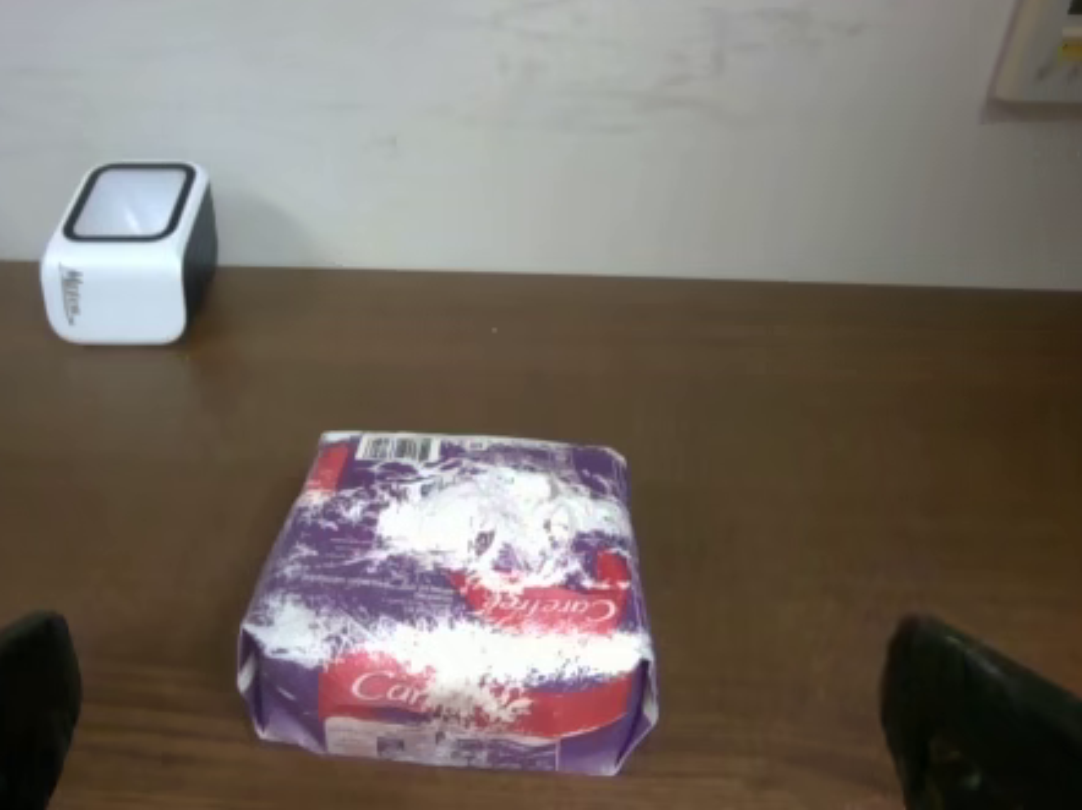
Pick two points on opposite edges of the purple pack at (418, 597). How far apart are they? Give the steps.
Real span: about 12.3 cm
Opposite edges: (259, 588), (645, 612)
Span in pixels = sqrt((645 - 259)^2 + (612 - 588)^2) = 387 px
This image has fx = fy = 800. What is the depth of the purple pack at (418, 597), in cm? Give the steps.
Depth = focal length * real span / span in pixels = 800 * 12.3 / 387 = 25.4 cm
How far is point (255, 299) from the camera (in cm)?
58.6
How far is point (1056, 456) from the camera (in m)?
0.427
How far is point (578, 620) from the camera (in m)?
0.247
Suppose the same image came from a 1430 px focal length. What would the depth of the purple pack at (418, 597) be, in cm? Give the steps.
Depth = focal length * real span / span in pixels = 1430 * 12.3 / 387 = 45.4 cm
